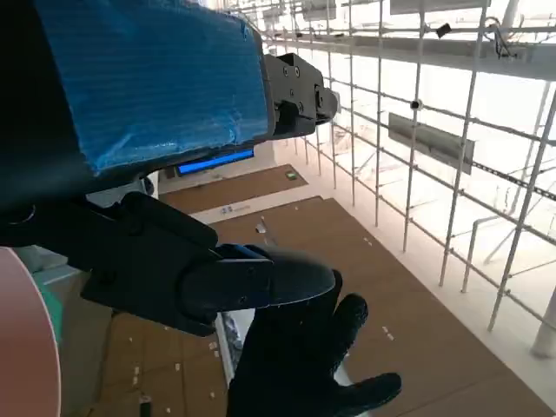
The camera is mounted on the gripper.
point (456,164) distance to camera = 3.01 m.
distant one of point (535,228), point (232,228) = Point (232,228).
range point (265,188) to point (456,164) = 2.36 m.
sensor-to-point (531,241) distance = 2.64 m.
closer: point (512,331) or point (265,188) = Point (512,331).
direct distance point (527,401)–point (531,241) = 1.18 m.
depth of point (527,401) = 2.08 m.
point (512,331) to point (232,228) dist = 2.71 m.
